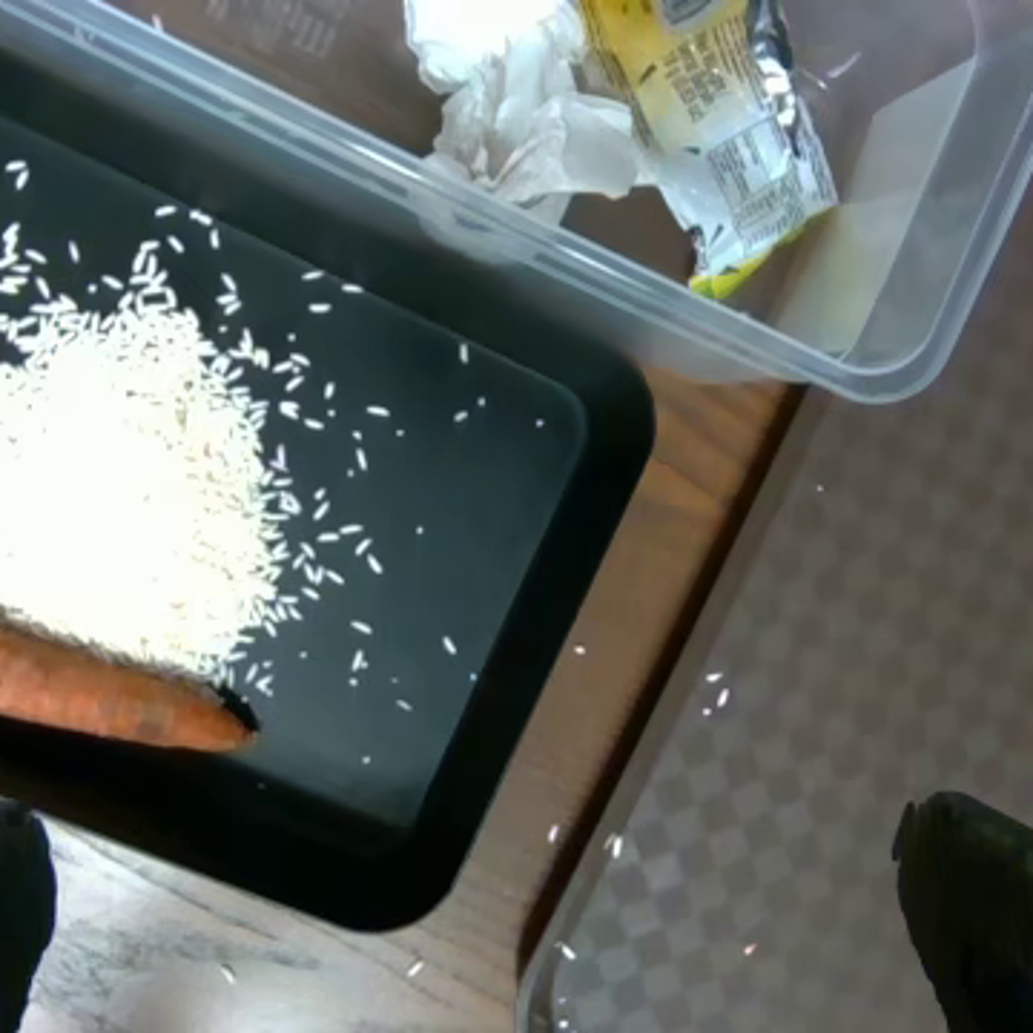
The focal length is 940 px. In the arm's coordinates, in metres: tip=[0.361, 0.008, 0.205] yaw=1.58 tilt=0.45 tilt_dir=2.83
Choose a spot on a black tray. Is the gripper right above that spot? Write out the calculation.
Black tray: at (331, 822)
Spot straight below the gripper: (366, 603)
Offset right in the picture ≈ -0.012 m
Offset up in the picture ≈ -0.072 m
Picture right, in the arm's axes = (cos(yaw), sin(yaw)) = (cos(1.58), sin(1.58)) = (-0.009, 1.000)
Picture up, in the arm's axes = (-sin(yaw), cos(yaw)) = (-1.000, -0.009)
Move = offset right · picture right + offset up · picture up = -0.012 · (-0.009, 1.000) + (-0.072) · (-1.000, -0.009) = (0.072, -0.011) m
Target = tip + move = (0.361, 0.008) + (0.072, -0.011) = (0.433, -0.003) m
Distance to move = √(0.072² + (-0.011)²) = 0.073 m
Lined up (within 0.02 m)? 0.073 ≥ 0.02, so no
